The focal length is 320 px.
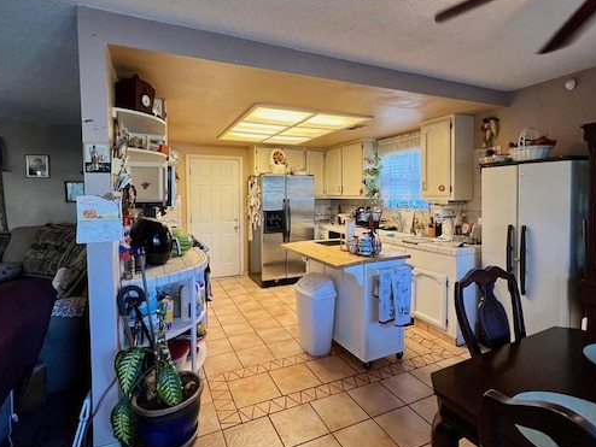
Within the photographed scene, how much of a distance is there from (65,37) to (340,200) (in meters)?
4.63

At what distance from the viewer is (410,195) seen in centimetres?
431

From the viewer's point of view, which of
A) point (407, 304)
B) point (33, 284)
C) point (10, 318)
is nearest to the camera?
point (10, 318)

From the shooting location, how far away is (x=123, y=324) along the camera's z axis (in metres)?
1.83

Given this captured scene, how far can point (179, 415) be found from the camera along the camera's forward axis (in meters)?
1.71

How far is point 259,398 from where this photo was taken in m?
2.29

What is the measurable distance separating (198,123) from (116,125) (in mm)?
1796

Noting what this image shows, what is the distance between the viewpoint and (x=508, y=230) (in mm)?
2710

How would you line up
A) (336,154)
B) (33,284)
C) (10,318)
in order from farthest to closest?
(336,154)
(33,284)
(10,318)

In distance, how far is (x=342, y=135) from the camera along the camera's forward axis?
4.55 m

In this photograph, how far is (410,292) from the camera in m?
2.61

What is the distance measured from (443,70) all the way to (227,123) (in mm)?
2219

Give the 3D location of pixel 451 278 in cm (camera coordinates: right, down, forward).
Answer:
(145, 51, 306)

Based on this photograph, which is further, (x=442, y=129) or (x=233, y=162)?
(x=233, y=162)

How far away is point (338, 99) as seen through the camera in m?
2.70

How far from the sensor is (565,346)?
1.51m

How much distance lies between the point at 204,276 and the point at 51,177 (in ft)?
10.8

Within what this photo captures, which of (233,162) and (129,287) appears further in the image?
(233,162)

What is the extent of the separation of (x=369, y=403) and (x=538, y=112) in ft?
9.45

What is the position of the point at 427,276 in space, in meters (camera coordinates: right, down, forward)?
(1.33, 0.53, 3.30)

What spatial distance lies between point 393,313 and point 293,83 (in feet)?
6.38

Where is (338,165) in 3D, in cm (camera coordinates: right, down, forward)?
(67, -99, 527)

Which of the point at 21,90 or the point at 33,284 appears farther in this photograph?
the point at 21,90
